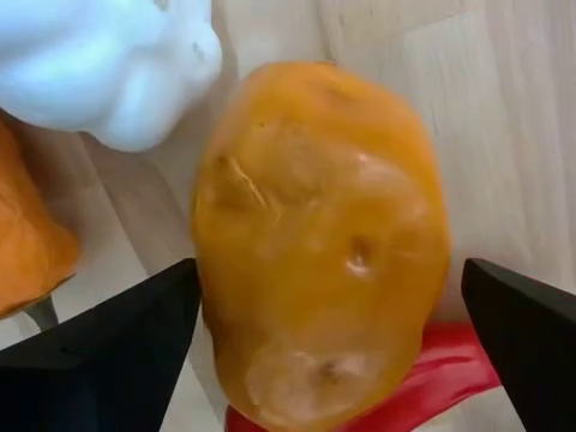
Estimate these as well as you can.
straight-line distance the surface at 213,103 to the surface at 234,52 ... 0.017 metres
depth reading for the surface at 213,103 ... 0.127 metres
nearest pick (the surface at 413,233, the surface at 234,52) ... the surface at 413,233
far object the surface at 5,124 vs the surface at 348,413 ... the surface at 5,124
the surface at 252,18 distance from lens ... 0.119 metres
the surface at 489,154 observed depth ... 0.127 metres
